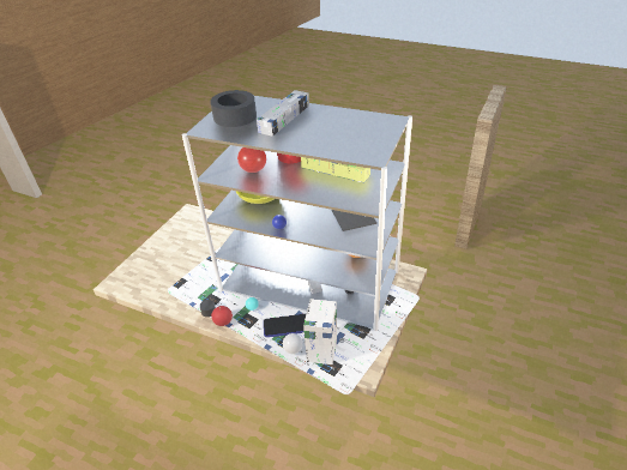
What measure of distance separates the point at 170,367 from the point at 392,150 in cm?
166.2

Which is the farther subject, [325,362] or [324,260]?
[324,260]

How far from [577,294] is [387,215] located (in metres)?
1.67

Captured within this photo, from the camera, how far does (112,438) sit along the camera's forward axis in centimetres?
209.8

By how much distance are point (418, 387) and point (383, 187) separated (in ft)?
4.43

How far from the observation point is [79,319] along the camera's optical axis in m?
2.61

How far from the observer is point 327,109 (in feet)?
4.41

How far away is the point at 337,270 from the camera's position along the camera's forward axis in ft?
4.79

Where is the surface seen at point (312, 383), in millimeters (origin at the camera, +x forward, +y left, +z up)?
(2250, 5, -661)

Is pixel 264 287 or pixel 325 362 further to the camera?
pixel 264 287

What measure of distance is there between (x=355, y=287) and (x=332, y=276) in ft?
0.25

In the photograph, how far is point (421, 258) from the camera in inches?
111.86

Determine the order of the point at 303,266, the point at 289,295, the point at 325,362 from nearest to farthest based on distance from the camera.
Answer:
the point at 325,362 < the point at 303,266 < the point at 289,295

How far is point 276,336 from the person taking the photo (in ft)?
4.81

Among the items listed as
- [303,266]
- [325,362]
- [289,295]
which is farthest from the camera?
[289,295]

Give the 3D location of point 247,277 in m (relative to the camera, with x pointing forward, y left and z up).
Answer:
(1.651, 0.214, -0.138)

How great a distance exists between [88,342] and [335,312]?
1659 millimetres

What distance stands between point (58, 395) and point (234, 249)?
1324mm

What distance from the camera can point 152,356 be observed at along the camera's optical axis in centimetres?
240.7

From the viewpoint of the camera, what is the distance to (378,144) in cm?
119.6

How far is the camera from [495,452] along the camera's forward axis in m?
1.96

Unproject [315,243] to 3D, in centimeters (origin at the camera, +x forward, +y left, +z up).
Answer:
(134.7, -0.6, -2.4)
